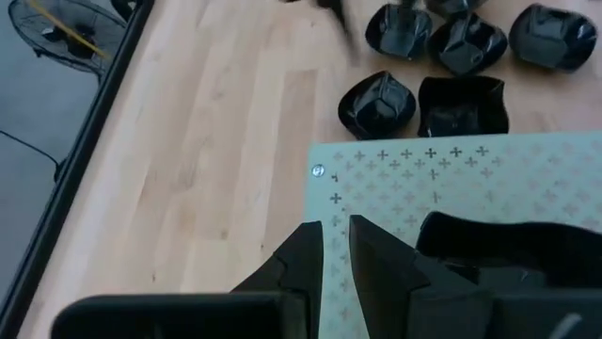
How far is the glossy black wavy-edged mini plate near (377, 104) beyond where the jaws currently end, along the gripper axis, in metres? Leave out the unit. 0.270
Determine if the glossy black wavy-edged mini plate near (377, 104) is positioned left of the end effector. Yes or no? no
